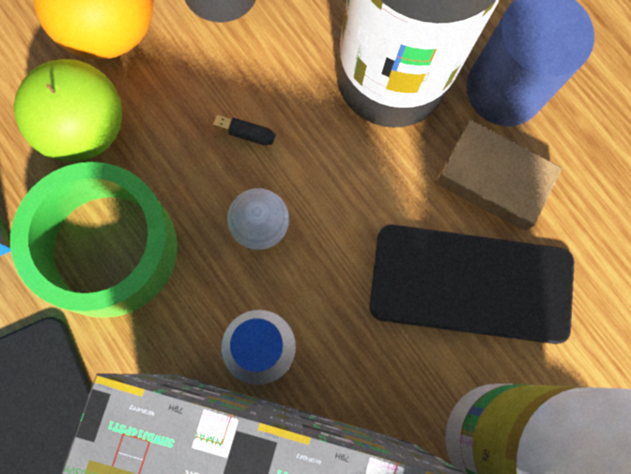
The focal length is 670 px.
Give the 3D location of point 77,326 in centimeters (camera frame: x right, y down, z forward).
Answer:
(-16.6, 6.3, 47.4)

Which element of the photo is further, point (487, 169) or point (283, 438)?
point (487, 169)

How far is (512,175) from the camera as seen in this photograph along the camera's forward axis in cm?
48.6

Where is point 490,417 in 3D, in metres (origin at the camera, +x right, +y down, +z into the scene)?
(0.100, 0.103, 0.383)

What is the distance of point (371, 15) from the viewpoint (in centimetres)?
38.2

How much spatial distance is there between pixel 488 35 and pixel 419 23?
192 mm

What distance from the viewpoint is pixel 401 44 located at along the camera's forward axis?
38.9cm

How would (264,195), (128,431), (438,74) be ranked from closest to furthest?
1. (128,431)
2. (438,74)
3. (264,195)

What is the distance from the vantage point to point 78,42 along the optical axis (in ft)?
1.524

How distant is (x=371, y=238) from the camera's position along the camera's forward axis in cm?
49.5

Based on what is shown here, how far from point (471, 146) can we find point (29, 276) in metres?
0.315

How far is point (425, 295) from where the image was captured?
1.573 ft

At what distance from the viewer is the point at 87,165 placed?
44.8 centimetres

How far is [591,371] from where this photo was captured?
481mm

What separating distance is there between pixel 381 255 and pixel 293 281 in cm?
6.6

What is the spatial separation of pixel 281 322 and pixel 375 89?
17.1 cm

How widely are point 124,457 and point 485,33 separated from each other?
420 mm

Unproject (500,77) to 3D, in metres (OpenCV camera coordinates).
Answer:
(0.127, -0.109, 0.458)

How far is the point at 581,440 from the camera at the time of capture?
0.904 ft

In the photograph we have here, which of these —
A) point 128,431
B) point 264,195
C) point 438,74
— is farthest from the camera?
point 264,195

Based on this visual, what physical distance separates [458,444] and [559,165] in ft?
0.740
